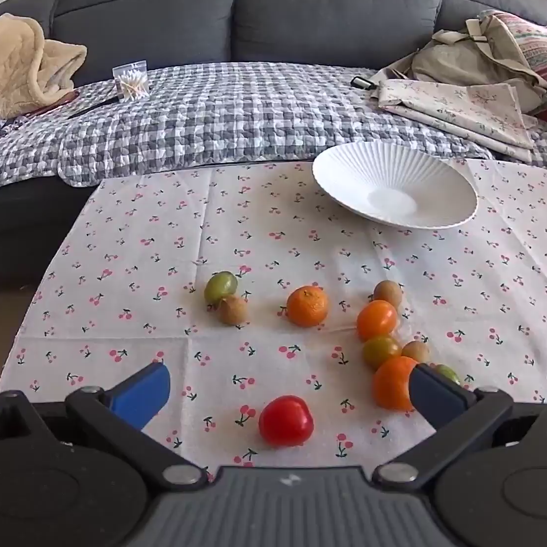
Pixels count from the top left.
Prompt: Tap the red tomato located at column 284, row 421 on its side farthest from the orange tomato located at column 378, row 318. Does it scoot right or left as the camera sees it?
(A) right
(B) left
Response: A

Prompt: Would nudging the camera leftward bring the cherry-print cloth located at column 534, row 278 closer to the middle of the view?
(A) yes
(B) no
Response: B

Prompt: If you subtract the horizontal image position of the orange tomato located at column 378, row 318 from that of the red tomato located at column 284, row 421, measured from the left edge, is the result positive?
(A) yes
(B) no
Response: B

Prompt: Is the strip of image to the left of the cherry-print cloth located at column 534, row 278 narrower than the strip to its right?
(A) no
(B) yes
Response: A

